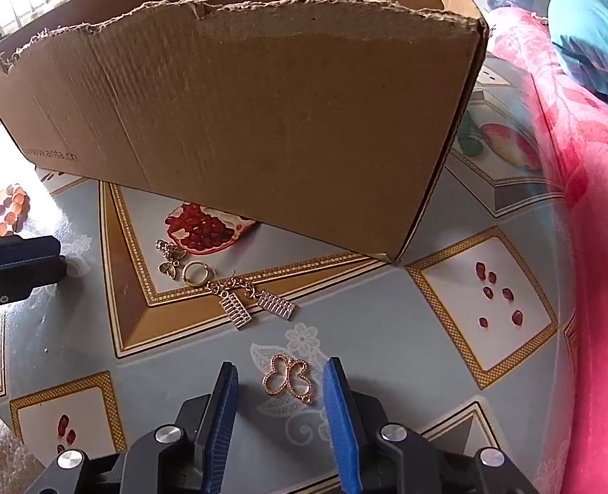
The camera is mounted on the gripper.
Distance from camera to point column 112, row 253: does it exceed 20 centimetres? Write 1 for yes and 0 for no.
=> 0
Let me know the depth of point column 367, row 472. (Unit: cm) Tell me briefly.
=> Approximately 6.5 centimetres.
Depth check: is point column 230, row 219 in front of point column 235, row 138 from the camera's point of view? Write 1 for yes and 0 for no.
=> 0
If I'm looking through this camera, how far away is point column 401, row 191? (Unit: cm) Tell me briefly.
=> Its depth is about 11.8 centimetres.
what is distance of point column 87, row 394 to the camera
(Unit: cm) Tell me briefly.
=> I'd estimate 11.4 centimetres.
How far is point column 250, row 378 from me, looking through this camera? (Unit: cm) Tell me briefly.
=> I'd say 12.3 centimetres.
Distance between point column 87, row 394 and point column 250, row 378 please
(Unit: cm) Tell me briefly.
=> They're about 7.6 centimetres apart.
